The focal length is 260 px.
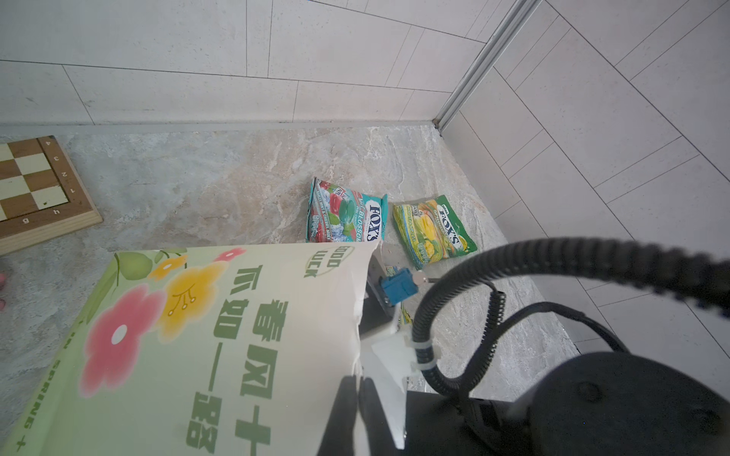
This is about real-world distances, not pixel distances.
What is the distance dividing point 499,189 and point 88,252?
86.2 centimetres

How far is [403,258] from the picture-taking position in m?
0.489

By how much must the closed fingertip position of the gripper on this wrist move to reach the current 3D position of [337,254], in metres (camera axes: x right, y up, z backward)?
(-0.010, 0.043, -0.068)

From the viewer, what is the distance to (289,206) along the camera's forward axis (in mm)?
444

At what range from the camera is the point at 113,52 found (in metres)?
0.352

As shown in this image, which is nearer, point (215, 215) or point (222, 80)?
point (215, 215)

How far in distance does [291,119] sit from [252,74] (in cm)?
11.9

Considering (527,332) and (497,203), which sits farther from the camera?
(497,203)

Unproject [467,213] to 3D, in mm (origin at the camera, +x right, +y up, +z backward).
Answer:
(278, 64, -621)

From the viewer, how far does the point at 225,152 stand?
44.5 cm

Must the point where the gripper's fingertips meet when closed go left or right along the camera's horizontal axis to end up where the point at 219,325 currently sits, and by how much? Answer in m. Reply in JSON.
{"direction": "left", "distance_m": 0.077}

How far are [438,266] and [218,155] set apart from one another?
45.0 cm

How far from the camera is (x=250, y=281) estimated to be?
156mm

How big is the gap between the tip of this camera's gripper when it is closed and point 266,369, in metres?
0.060

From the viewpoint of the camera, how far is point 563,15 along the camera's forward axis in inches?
21.42

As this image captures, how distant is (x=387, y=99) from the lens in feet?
2.051

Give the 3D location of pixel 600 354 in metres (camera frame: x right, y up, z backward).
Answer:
(0.100, -0.042, -0.102)

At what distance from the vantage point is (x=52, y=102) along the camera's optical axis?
0.368 meters

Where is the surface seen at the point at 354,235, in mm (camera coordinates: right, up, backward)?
(1, 10, -457)

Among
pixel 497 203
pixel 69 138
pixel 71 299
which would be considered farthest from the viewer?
pixel 497 203

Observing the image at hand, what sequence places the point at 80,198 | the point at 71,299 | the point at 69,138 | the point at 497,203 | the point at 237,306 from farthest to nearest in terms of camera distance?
1. the point at 497,203
2. the point at 69,138
3. the point at 80,198
4. the point at 71,299
5. the point at 237,306

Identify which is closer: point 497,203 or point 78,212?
point 78,212

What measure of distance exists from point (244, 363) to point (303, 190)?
367 millimetres

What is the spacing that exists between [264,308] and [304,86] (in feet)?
1.612

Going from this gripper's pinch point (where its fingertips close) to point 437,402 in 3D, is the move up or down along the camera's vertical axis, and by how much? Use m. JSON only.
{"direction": "down", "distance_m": 0.044}

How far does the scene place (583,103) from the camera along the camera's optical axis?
54.2 centimetres

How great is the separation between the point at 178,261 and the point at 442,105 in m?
0.759
